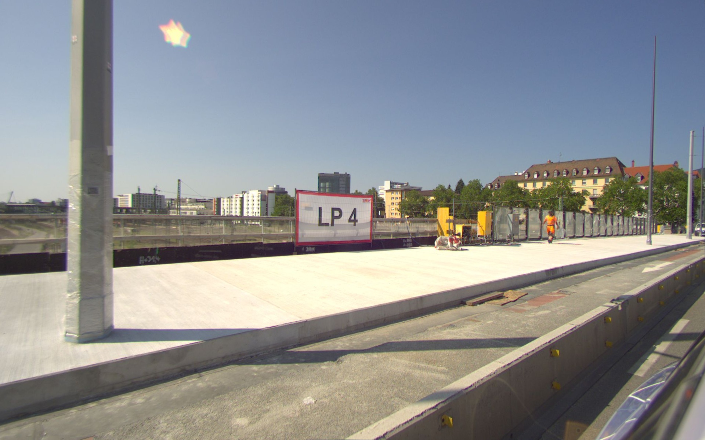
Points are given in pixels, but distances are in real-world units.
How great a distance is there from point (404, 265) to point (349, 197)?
4483mm

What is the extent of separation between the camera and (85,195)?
3.73m

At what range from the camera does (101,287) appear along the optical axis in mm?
6120

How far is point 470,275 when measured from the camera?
8226 mm

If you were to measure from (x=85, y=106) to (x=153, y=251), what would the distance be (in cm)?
612

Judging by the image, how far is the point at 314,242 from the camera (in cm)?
1221

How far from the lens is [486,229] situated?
16.2 metres

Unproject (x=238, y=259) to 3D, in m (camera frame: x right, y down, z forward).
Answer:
(-2.83, 1.10, 9.42)

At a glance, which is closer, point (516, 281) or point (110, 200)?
point (110, 200)

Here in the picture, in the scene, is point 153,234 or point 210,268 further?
point 153,234

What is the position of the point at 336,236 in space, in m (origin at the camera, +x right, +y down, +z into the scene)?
(-0.40, 0.69, 12.78)

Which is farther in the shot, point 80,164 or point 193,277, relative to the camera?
point 193,277

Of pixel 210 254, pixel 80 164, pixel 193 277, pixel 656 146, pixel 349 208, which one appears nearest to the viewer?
pixel 80 164

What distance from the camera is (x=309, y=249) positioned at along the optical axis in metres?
12.1

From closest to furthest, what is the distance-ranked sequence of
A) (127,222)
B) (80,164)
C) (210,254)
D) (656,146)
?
(80,164), (127,222), (210,254), (656,146)

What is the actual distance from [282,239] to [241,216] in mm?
1563

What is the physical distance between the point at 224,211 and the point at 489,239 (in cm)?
1293

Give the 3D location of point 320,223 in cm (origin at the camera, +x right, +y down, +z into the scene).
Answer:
(-93, 26, 1231)

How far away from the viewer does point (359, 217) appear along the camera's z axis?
13376 mm

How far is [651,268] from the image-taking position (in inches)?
438

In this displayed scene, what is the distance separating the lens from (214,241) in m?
10.2

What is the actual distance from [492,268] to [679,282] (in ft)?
11.5

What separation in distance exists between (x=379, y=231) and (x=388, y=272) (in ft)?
20.0
